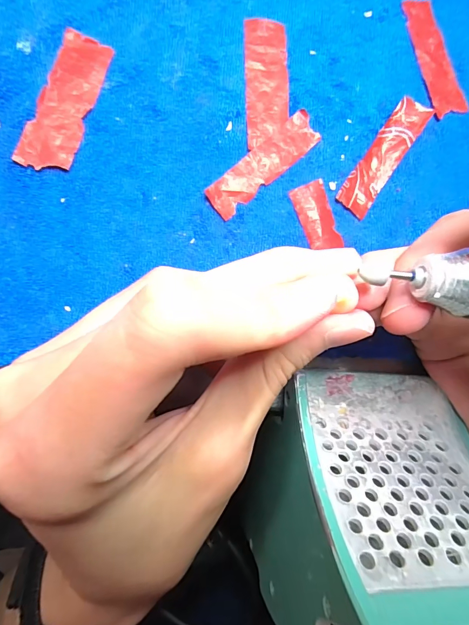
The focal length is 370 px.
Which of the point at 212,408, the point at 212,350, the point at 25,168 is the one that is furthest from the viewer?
the point at 25,168

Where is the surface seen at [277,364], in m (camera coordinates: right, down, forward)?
(0.013, 0.015, 0.106)

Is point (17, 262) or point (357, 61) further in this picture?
point (357, 61)

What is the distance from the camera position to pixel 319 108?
0.17 metres

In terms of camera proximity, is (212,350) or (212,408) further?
(212,408)

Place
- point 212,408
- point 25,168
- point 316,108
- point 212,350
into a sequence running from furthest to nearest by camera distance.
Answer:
point 316,108 → point 25,168 → point 212,408 → point 212,350

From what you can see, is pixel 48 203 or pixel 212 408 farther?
pixel 48 203

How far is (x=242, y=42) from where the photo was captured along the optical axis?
0.529ft

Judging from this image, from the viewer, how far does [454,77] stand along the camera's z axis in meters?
0.18

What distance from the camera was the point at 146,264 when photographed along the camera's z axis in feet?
0.50

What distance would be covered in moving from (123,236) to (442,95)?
16.5cm

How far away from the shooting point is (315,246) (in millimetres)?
165

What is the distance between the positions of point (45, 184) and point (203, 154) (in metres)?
0.07

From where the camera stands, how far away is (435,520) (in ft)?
0.42

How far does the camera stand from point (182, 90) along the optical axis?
0.16 meters

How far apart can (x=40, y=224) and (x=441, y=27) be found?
20.9 cm

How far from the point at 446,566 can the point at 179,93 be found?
0.20 meters

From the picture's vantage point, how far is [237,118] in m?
0.16

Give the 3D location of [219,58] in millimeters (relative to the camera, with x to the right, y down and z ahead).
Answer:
(-7, -111, 160)

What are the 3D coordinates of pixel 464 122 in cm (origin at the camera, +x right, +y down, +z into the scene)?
(11.2, -9.2, 17.7)

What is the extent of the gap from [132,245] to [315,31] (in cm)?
13.0

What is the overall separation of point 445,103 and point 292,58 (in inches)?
3.05

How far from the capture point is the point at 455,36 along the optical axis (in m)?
0.18
